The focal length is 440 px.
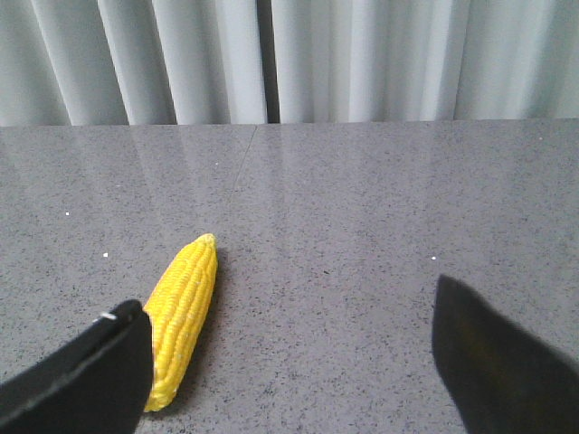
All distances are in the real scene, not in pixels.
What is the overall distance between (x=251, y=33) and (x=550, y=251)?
0.496m

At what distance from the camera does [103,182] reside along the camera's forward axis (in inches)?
23.69

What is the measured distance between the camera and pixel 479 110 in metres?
0.714

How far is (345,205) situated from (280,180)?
0.337ft

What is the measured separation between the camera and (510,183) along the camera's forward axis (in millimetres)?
544

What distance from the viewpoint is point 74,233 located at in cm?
50.3

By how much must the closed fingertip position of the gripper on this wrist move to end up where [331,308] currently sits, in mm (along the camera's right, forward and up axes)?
(36, 273, -57)

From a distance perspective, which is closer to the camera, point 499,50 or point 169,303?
point 169,303

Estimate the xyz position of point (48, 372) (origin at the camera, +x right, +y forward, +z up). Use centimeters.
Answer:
(-4.3, 8.1, -3.0)

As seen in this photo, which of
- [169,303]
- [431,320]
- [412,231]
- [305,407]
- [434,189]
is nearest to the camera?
[305,407]

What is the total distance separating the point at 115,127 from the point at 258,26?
29.4 cm

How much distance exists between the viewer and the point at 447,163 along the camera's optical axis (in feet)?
1.948

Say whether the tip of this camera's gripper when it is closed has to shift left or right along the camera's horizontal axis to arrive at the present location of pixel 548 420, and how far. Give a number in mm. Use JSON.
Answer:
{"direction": "right", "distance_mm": 38}

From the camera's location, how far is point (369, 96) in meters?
0.702

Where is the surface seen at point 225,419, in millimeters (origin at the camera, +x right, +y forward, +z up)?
(-42, 310, -147)

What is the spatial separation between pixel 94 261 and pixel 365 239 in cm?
28.0

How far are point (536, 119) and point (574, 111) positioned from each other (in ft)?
0.188

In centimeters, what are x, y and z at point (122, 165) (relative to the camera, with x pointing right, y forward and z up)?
(-23.4, 63.9, 5.8)

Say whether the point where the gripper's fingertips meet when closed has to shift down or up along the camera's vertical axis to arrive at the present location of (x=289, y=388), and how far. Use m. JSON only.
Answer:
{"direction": "down", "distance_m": 0.101}

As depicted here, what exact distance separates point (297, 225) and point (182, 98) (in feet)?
1.216

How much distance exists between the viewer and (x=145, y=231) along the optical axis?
1.641 feet

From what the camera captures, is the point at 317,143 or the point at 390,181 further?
the point at 317,143

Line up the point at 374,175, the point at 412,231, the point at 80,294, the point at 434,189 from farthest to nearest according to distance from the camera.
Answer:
the point at 374,175
the point at 434,189
the point at 412,231
the point at 80,294

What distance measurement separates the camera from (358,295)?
1.317ft

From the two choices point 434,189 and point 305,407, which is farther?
point 434,189

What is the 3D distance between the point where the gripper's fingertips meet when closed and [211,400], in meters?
0.239

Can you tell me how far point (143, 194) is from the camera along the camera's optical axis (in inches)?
22.40
